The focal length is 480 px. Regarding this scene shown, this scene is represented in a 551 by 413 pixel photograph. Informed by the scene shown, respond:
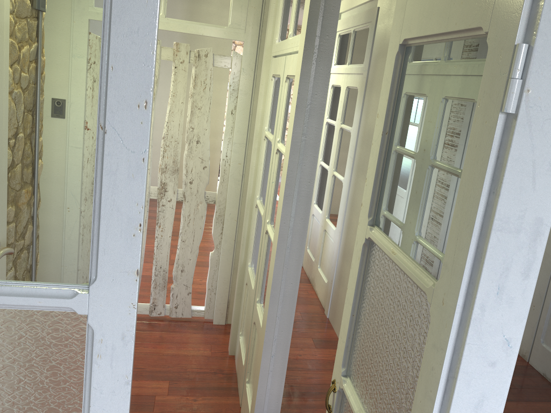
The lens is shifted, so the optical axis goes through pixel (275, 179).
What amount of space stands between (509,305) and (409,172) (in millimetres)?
360

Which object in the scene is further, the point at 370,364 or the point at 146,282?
the point at 146,282

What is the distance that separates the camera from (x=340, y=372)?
1308 millimetres

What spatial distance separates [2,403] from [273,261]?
1364 millimetres

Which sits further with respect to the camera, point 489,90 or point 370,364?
point 370,364

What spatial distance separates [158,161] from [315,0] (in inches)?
218

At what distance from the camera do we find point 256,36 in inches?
132

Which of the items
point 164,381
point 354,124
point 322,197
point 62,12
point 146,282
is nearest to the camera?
point 62,12

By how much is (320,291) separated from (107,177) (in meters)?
3.98

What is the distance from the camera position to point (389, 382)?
104cm

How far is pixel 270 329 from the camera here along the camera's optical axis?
206 cm

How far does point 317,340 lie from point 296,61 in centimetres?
241

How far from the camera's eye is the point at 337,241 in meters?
4.04

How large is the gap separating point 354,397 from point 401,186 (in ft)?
1.86

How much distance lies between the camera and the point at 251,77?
3400 millimetres

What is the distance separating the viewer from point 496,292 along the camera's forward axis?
0.76 m

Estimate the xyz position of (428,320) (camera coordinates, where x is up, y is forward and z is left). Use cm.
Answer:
(-27, 90, -29)

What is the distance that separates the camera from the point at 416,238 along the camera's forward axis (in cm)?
98

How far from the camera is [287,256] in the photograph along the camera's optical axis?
199 cm

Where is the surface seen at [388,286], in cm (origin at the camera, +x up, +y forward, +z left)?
(-25, 110, -26)

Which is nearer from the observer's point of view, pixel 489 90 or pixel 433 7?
pixel 489 90

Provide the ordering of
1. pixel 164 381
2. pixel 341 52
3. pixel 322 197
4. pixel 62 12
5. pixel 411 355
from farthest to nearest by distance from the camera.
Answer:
pixel 322 197 > pixel 341 52 > pixel 164 381 > pixel 411 355 > pixel 62 12

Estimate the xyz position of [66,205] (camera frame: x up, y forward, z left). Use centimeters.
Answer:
(-4, 66, 29)
